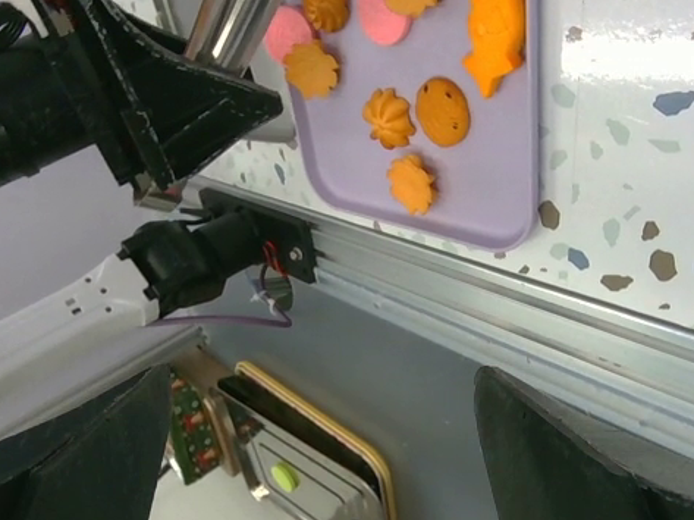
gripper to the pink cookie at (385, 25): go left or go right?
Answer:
From what I can see, right.
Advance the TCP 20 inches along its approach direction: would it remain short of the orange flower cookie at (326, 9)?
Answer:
No.
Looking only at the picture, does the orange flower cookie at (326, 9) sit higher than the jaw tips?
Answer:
Yes.
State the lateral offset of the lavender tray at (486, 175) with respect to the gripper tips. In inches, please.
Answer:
Just about 4.1 inches right.
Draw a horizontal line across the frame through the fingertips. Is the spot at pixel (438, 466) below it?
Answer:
Yes.
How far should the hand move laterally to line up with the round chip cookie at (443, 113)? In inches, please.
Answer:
Roughly 3.0 inches right for the round chip cookie at (443, 113).
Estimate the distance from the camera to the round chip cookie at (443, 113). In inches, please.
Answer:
Its depth is about 14.4 inches.
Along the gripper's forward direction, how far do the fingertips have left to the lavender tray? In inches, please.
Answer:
8.8 inches ahead.
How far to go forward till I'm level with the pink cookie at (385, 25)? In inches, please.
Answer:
11.4 inches from the fingertips.
